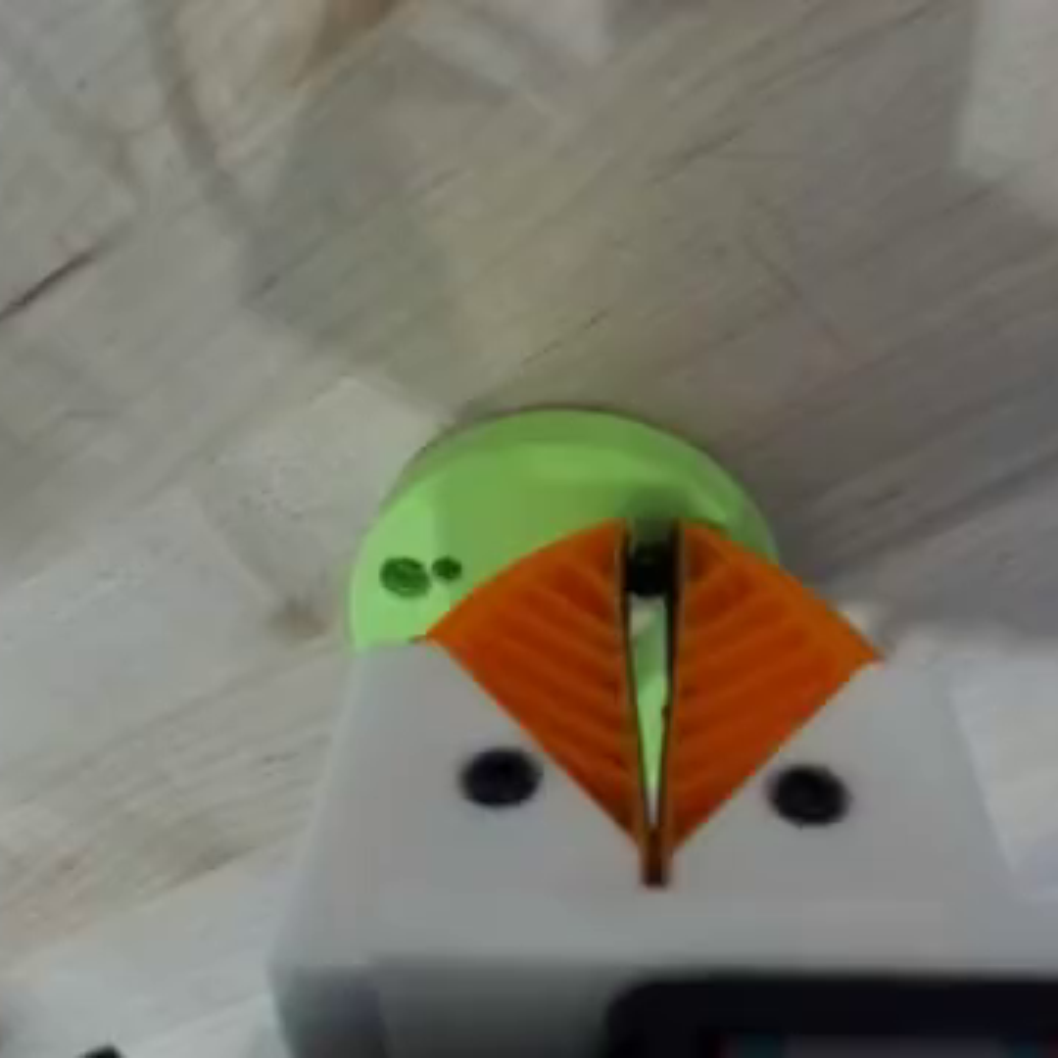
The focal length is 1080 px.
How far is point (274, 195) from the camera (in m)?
0.194
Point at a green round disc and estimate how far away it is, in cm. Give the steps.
Position in the image: (533, 474)
Endpoints: (358, 550), (722, 467)
Span in pixels = √((722 − 358)² + (550 − 467)²) = 373 px
Actual span ≈ 7.2 cm
Distance from the camera = focal length × actual span ÷ span in pixels = 1080 × 7.2 ÷ 373 = 20.8 cm
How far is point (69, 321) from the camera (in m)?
0.209
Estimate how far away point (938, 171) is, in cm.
18.4
